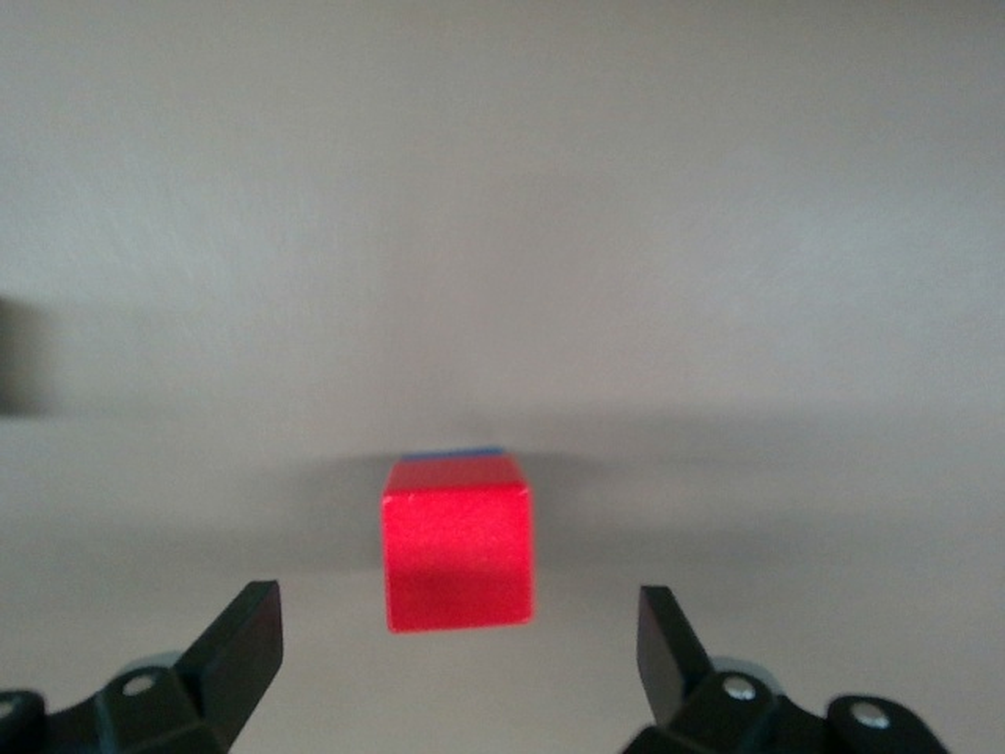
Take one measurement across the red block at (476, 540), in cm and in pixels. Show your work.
True size ~ 5.4 cm
Endpoints: (382, 546), (532, 537)
Size in the image = sqrt((532 - 382)**2 + (546 - 537)**2) = 150 px
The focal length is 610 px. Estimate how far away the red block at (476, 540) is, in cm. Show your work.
Distance = focal length * true size / size in the image = 610 * 5.4 / 150 = 22.0 cm
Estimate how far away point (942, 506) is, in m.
0.322
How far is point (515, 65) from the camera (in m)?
0.284
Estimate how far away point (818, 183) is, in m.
0.302
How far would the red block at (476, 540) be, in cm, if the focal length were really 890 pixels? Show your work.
Distance = focal length * true size / size in the image = 890 * 5.4 / 150 = 32.0 cm
